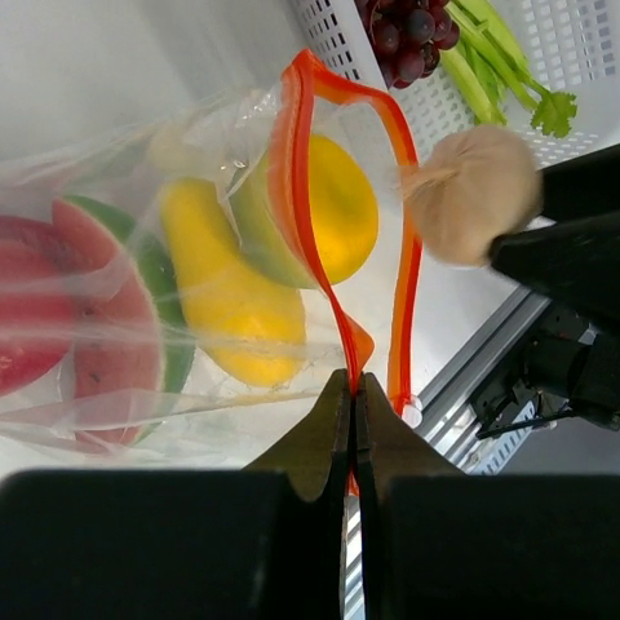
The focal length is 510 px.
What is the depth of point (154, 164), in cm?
30.6
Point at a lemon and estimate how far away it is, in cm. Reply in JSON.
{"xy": [342, 199], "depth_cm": 23.8}
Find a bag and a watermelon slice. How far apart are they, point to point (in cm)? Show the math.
Bag: at (164, 284), depth ≈ 27.8 cm
Watermelon slice: at (124, 351), depth ≈ 28.9 cm
Offset across the image ≈ 4.7 cm
Depth offset = 28.9 - 27.8 = 1.1 cm
Straight-line distance = √(offset across the image² + depth offset²) = √(4.7² + 1.1²) = 4.8 cm
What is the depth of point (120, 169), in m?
0.300
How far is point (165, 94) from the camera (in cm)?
30.9
